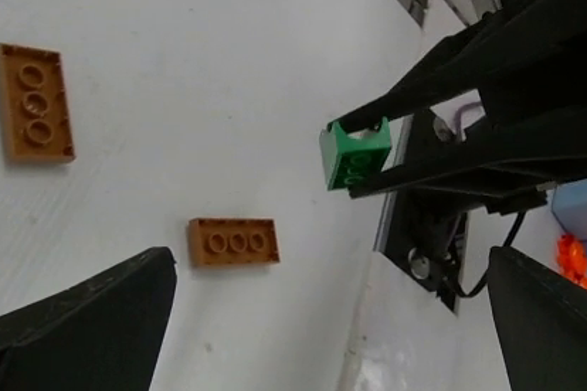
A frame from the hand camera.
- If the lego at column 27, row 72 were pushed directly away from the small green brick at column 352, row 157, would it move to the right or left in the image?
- left
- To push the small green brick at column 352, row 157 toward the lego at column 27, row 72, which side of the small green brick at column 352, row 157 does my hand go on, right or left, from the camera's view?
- right
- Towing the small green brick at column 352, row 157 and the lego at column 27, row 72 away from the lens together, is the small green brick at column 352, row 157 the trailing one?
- yes
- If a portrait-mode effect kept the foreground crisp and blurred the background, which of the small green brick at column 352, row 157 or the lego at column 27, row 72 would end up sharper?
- the small green brick
